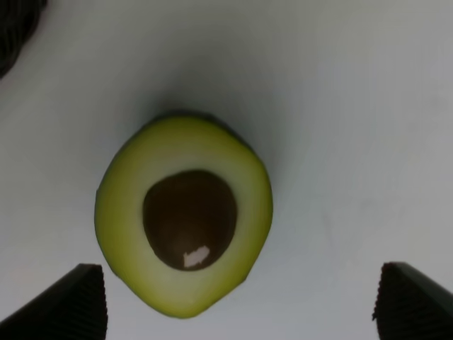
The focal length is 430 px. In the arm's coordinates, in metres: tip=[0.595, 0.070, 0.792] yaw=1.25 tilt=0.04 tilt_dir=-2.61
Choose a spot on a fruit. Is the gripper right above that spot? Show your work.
Fruit: at (182, 215)
Where the gripper would land: (242, 232)
Gap right in the picture ≈ -0.019 m
Gap up in the picture ≈ 0.010 m
Picture right, in the arm's axes = (cos(yaw), sin(yaw)) = (cos(1.25), sin(1.25)) = (0.315, 0.949)
Picture up, in the arm's axes = (-sin(yaw), cos(yaw)) = (-0.949, 0.315)
Move = gap right × picture right + gap up × picture up = -0.019 × (0.315, 0.949) + 0.010 × (-0.949, 0.315) = (-0.015, -0.015) m
Target = tip + move = (0.595, 0.070) + (-0.015, -0.015) = (0.580, 0.055) m
Distance to move = √((-0.015)² + (-0.015)²) = 0.021 m
Lined up (within 0.02 m)? 0.021 ≥ 0.02, so no
